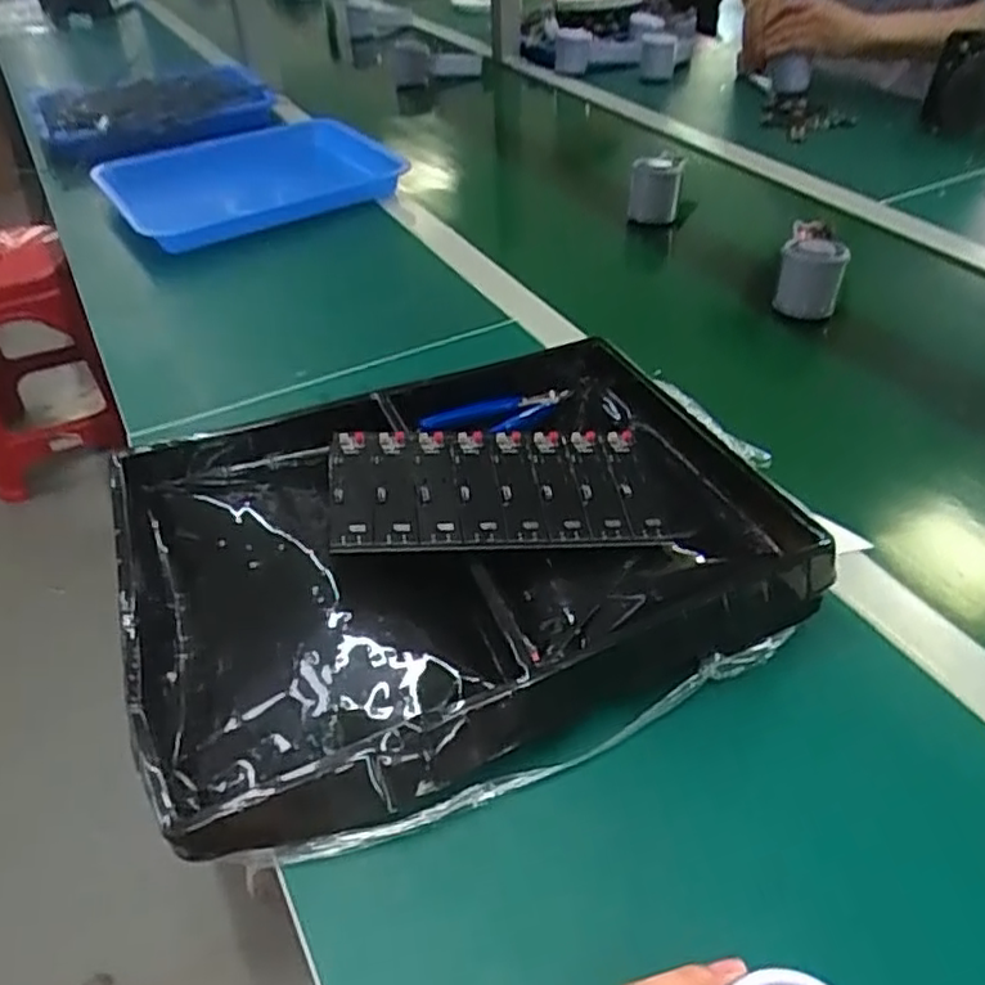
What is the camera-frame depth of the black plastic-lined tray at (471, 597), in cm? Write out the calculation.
Opposite edges: (127, 714), (833, 542)
Real size across the line of sight ≈ 44.7 cm
Size in pixels = √((833 - 127)² + (714 - 542)²) = 727 px
Focal length ≈ 790 px
Distance from the camera = focal length × real size / size in pixels = 790 × 44.7 / 727 = 48.6 cm
